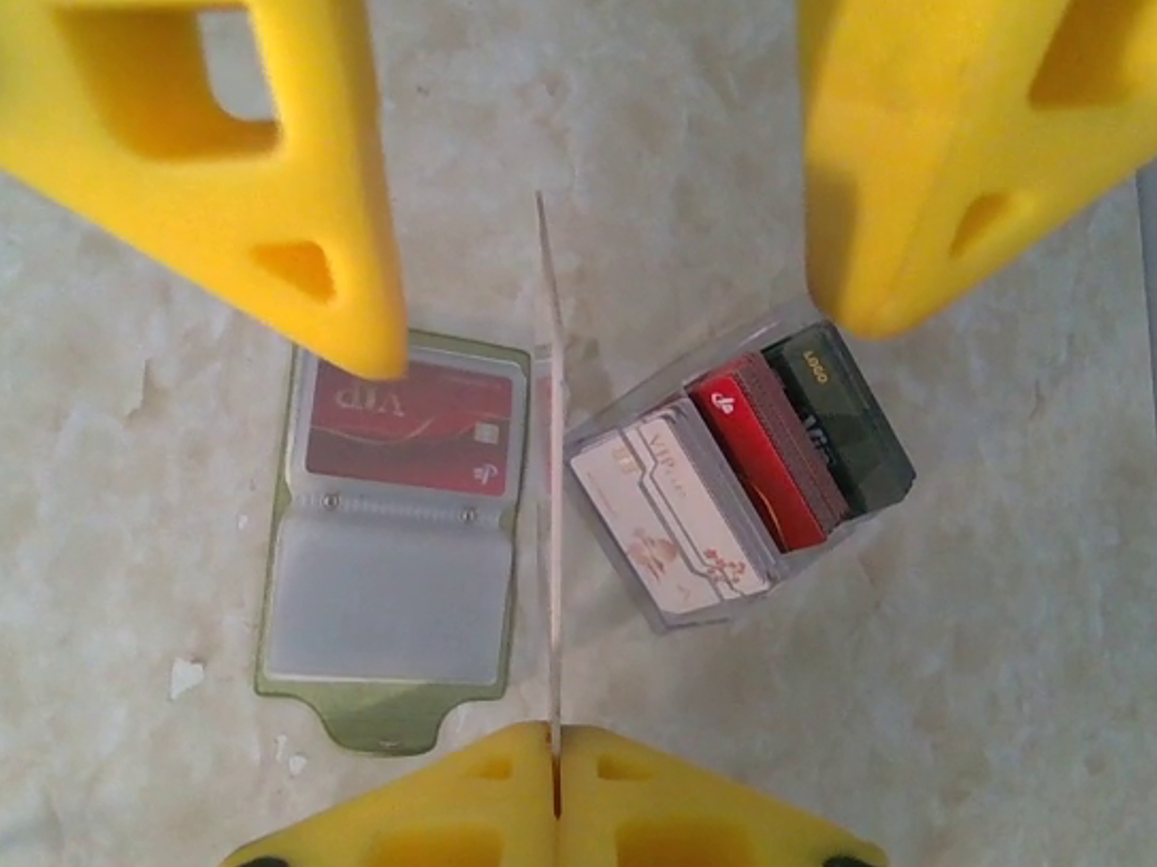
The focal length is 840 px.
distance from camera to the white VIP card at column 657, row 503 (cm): 36.9
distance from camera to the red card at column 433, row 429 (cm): 36.0
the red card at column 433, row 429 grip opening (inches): 2.2
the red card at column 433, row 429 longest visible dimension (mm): 85
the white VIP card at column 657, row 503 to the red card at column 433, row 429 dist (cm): 10.3
